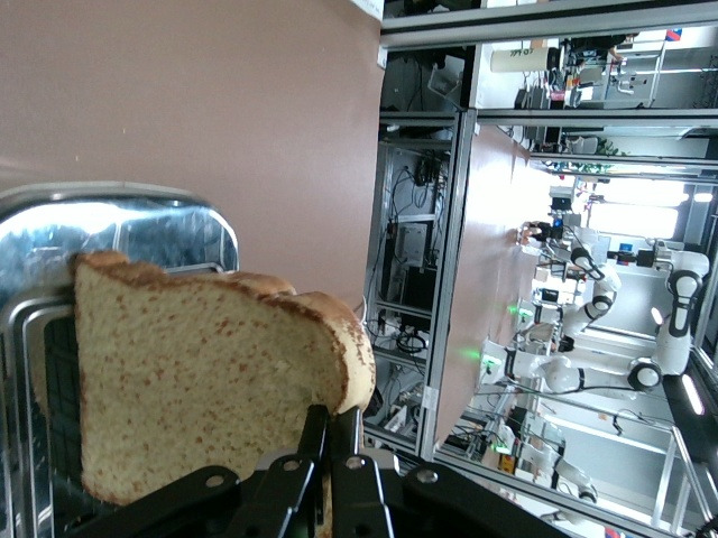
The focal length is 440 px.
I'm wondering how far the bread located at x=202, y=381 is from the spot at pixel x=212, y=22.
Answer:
~414 millimeters
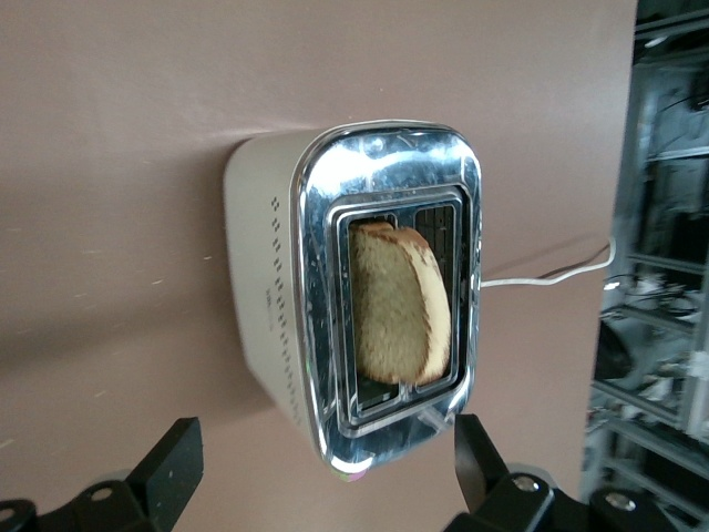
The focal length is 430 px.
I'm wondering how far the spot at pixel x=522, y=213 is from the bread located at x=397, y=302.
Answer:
~426 millimeters
